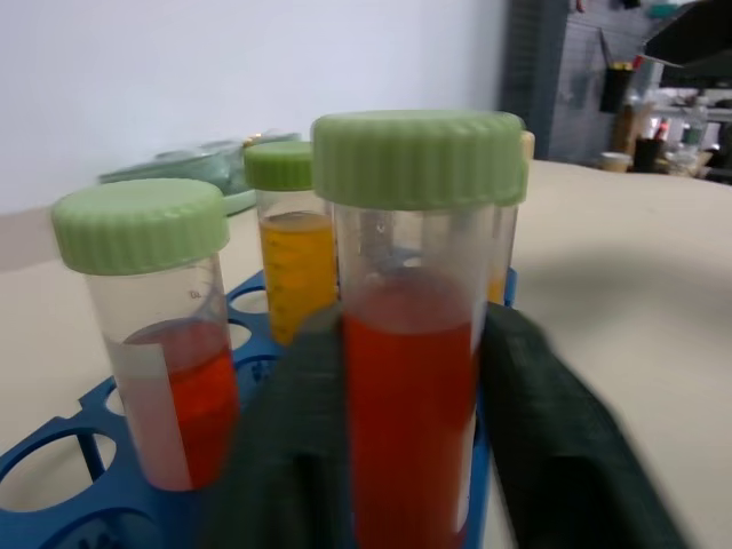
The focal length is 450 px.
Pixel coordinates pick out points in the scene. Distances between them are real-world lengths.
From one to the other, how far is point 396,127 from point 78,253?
7.1cm

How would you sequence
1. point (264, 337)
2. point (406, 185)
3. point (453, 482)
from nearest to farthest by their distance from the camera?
point (406, 185) → point (453, 482) → point (264, 337)

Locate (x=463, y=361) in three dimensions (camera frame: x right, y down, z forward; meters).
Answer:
(0.018, 0.016, 0.083)

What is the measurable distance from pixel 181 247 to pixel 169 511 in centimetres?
6.7

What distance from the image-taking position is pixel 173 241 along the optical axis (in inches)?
3.75

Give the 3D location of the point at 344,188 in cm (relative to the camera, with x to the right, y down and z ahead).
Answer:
(-0.4, -1.5, 7.4)

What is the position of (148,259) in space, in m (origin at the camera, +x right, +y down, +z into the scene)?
(-0.046, -0.004, 0.094)

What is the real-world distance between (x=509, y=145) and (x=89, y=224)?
0.267 ft

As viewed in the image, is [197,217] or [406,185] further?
[197,217]

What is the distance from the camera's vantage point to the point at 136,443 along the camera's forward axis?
11.7 centimetres

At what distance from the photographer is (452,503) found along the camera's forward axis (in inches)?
3.79

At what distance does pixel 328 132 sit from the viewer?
0.240 ft

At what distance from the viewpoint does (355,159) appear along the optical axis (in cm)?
7.0

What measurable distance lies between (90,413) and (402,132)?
13.7 centimetres

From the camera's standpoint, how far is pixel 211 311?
0.11 meters

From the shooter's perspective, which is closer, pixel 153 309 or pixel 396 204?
pixel 396 204

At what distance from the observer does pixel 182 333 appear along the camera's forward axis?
10.5cm

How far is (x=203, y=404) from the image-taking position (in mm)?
113

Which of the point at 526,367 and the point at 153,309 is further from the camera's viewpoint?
the point at 153,309

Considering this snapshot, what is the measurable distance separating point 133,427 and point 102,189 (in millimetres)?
60

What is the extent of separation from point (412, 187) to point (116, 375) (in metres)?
0.09

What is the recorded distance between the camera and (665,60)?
0.760 feet

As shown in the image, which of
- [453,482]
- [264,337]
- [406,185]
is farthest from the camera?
[264,337]
